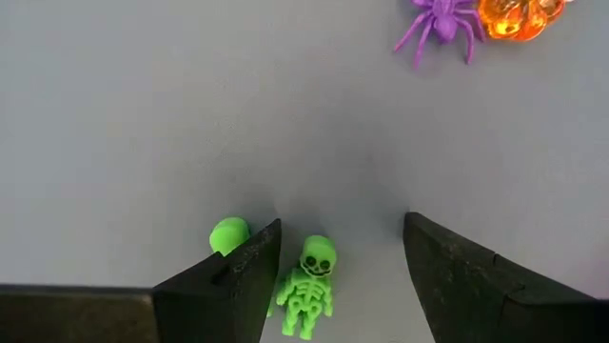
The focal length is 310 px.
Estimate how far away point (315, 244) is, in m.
0.105
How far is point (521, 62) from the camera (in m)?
0.100
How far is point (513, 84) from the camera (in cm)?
10.2
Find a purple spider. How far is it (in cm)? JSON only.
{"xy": [440, 22], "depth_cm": 9.6}
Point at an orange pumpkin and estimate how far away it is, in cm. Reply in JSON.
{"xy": [519, 15], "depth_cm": 9.3}
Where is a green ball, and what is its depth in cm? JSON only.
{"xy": [228, 233], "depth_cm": 9.9}
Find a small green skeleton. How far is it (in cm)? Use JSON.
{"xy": [308, 284], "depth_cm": 10.2}
